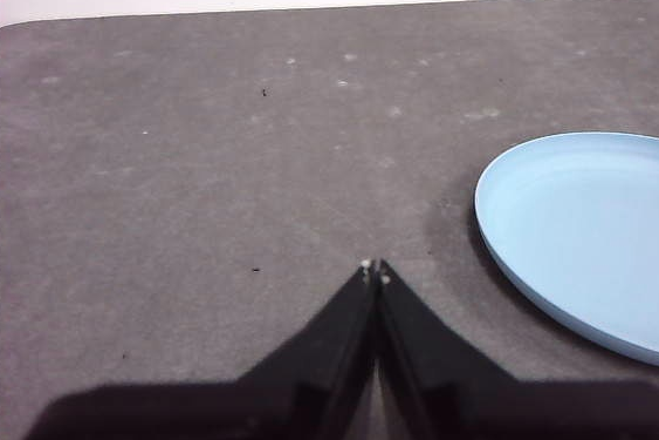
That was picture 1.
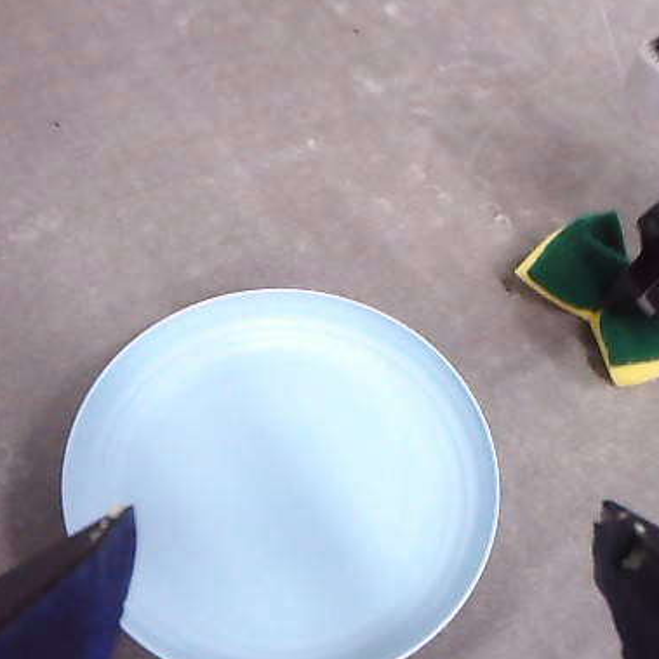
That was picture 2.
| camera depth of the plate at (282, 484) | 39 cm. |
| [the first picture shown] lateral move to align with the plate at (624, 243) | 15 cm to the right. |
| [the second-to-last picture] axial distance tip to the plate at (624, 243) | 17 cm. |
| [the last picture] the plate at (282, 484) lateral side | Left. |
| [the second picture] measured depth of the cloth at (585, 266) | 46 cm. |
